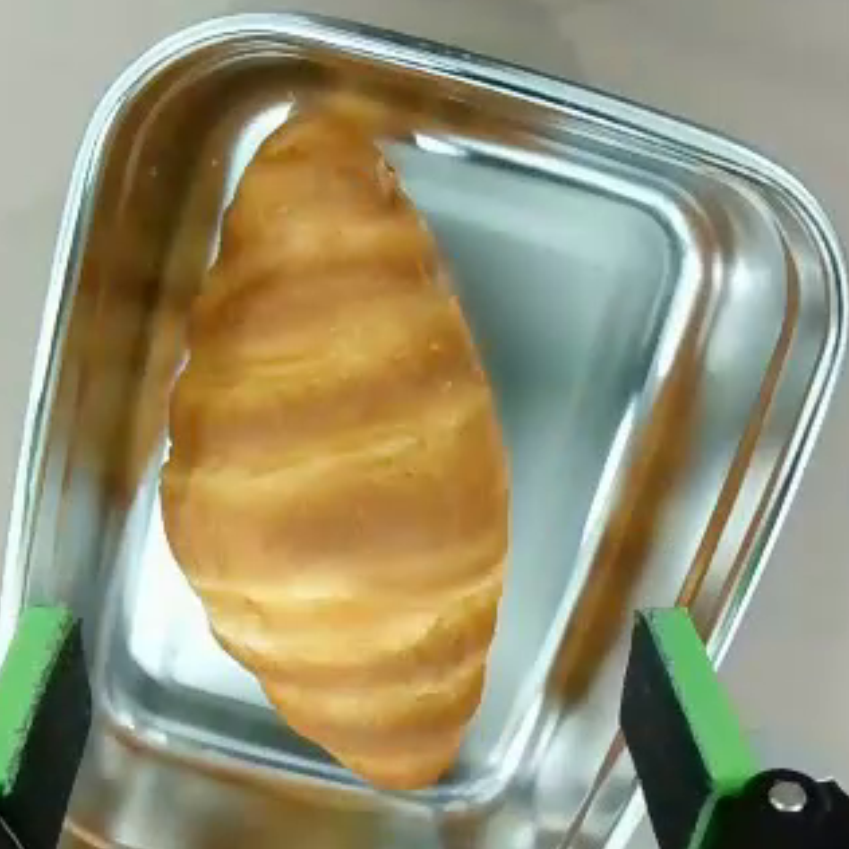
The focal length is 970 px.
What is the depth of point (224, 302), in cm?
17.4
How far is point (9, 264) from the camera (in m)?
0.207
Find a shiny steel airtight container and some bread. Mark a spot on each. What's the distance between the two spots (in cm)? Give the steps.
Shiny steel airtight container: at (734, 323), depth ≈ 17.8 cm
Bread: at (334, 460), depth ≈ 16.9 cm
Offset across the image ≈ 7.9 cm
Depth offset = 17.8 - 16.9 = 0.9 cm
Straight-line distance = √(offset across the image² + depth offset²) = √(7.9² + 0.9²) = 8.0 cm
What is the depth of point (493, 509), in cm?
18.0
